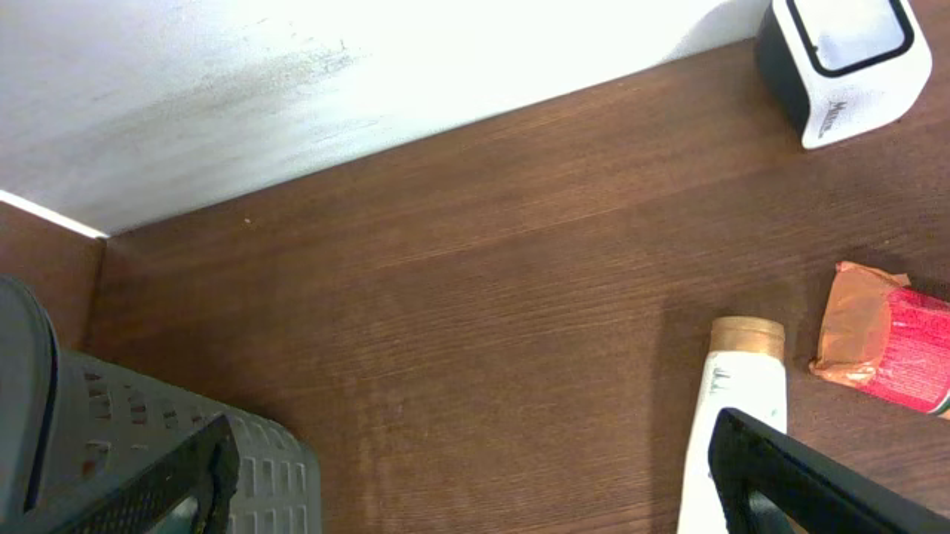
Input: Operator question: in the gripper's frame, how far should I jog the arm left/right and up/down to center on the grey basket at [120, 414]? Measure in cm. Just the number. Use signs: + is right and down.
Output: (-17.1, 9.3)
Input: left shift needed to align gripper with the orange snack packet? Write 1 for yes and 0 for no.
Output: 0
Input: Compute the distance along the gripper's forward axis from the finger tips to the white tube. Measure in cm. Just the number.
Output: 19.7
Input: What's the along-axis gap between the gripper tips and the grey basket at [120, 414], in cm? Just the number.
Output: 10.5
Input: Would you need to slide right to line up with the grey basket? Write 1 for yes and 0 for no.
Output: 0
